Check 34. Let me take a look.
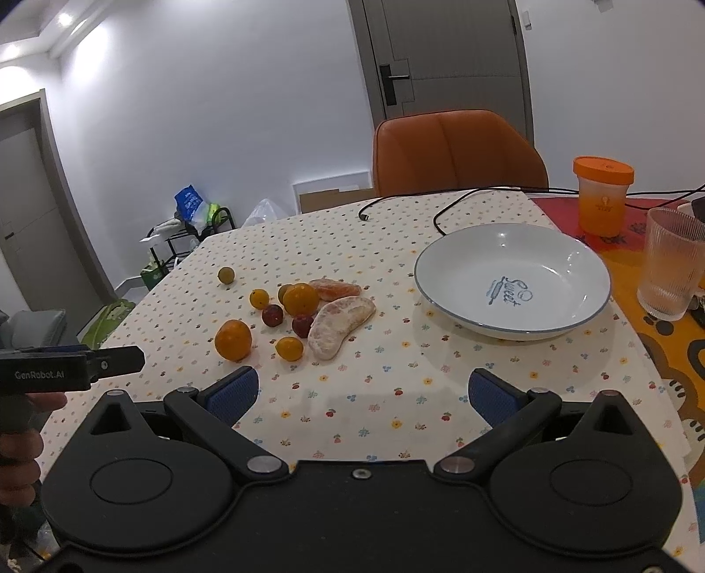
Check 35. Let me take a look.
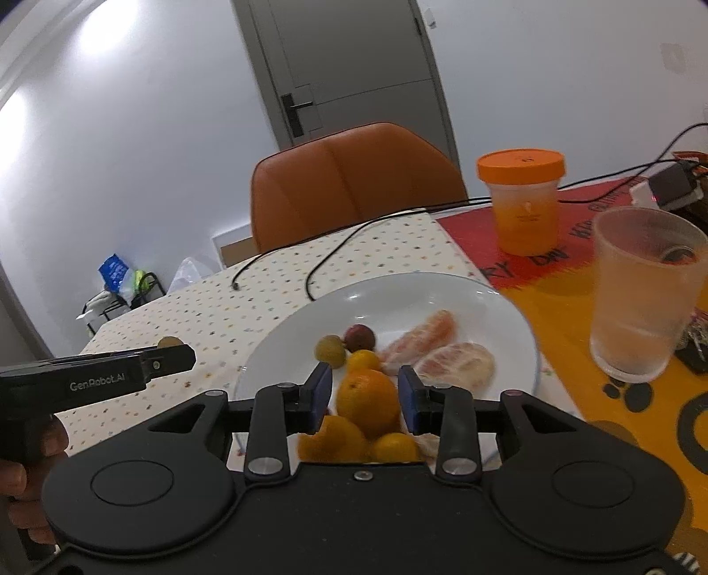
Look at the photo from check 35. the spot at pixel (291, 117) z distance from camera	1.45 m
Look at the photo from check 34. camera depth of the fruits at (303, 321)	0.33 m
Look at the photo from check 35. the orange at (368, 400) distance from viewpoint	0.18 m
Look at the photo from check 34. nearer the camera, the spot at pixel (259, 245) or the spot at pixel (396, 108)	the spot at pixel (259, 245)
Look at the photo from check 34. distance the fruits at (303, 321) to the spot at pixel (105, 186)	2.65 m
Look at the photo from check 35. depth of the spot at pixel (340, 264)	0.43 m
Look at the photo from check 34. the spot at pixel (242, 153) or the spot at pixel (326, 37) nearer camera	the spot at pixel (326, 37)
